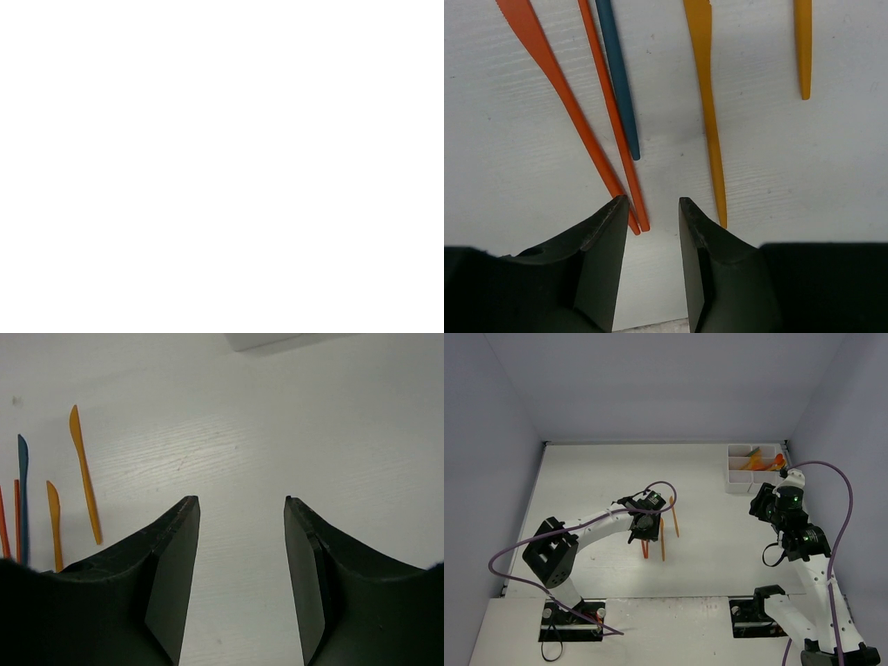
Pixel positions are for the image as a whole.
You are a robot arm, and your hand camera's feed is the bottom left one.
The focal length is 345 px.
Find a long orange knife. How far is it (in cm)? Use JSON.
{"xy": [85, 475], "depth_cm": 43.3}
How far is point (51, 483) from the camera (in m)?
0.45
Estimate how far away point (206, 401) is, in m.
0.42
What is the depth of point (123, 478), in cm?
42.3
